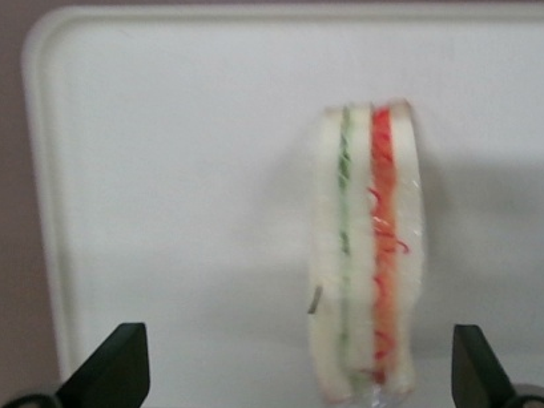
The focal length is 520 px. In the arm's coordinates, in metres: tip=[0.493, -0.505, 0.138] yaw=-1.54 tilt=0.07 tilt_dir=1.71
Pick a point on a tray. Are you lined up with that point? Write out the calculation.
Tray: at (181, 105)
Spot straight below the gripper: (325, 253)
Error right in the picture: about -0.086 m
Error up in the picture: about 0.065 m
Picture right, in the arm's axes = (cos(yaw), sin(yaw)) = (cos(-1.54), sin(-1.54)) = (0.031, -1.000)
Picture up, in the arm's axes = (-sin(yaw), cos(yaw)) = (1.000, 0.031)
Move = error right * picture right + error up * picture up = -0.086 * (0.031, -1.000) + 0.065 * (1.000, 0.031) = (0.062, 0.088) m
Goal = tip + move = (0.493, -0.505) + (0.062, 0.088) = (0.555, -0.417) m
Distance to move = sqrt(0.062^2 + 0.088^2) = 0.108 m
Lined up (within 0.02 m)? 0.108 >= 0.02, so no
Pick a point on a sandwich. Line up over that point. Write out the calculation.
Sandwich: at (366, 267)
Spot straight below the gripper: (325, 253)
Error right in the picture: about 0.019 m
Error up in the picture: about -0.005 m
Picture right, in the arm's axes = (cos(yaw), sin(yaw)) = (cos(-1.54), sin(-1.54)) = (0.031, -1.000)
Picture up, in the arm's axes = (-sin(yaw), cos(yaw)) = (1.000, 0.031)
Move = error right * picture right + error up * picture up = 0.019 * (0.031, -1.000) + (-0.005) * (1.000, 0.031) = (-0.004, -0.019) m
Goal = tip + move = (0.493, -0.505) + (-0.004, -0.019) = (0.489, -0.524) m
Distance to move = sqrt((-0.004)^2 + (-0.019)^2) = 0.019 m
Already lined up (within 0.02 m)? 0.019 < 0.02, so yes
